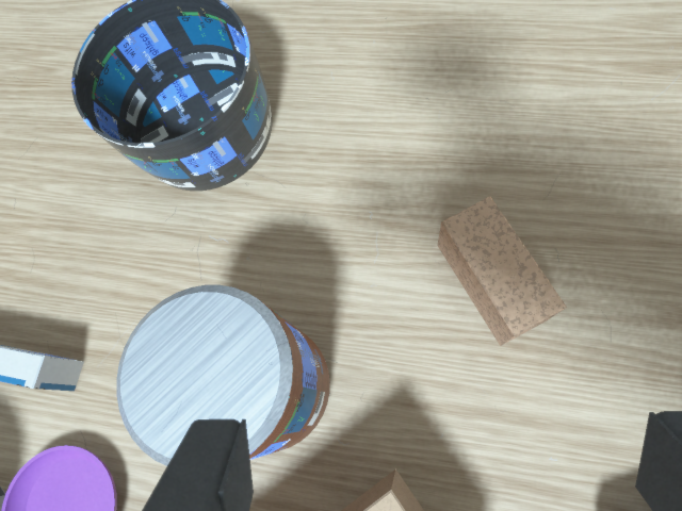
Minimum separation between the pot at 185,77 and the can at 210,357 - 9.8 centimetres
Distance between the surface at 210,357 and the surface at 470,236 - 15.0 centimetres
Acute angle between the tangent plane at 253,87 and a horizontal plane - 89°
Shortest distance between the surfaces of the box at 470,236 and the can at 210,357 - 9.4 centimetres
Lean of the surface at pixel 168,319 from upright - 90°
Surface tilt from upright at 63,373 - 0°
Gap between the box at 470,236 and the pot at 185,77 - 13.2 centimetres
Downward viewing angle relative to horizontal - 71°
